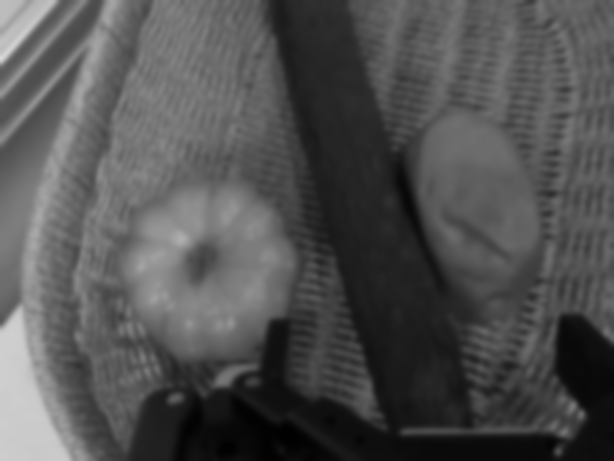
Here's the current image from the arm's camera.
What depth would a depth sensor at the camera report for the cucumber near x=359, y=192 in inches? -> Roughly 9.4 in.
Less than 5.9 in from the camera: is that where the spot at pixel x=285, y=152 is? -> Nope.
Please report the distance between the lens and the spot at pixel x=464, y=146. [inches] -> Roughly 9.3 in.
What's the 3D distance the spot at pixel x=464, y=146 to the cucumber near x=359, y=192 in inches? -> Roughly 1.8 in.
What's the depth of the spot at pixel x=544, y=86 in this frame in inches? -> Roughly 11.6 in.
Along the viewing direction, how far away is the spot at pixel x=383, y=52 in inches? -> Roughly 12.3 in.
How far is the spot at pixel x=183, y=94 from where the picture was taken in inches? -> Roughly 11.9 in.
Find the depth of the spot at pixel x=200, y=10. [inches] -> Roughly 12.0 in.
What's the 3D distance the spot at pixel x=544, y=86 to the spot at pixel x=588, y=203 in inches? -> Roughly 2.5 in.
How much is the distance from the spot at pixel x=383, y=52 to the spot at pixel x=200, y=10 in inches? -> Roughly 3.8 in.
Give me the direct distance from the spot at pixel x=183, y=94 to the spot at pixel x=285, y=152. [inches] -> Roughly 2.3 in.
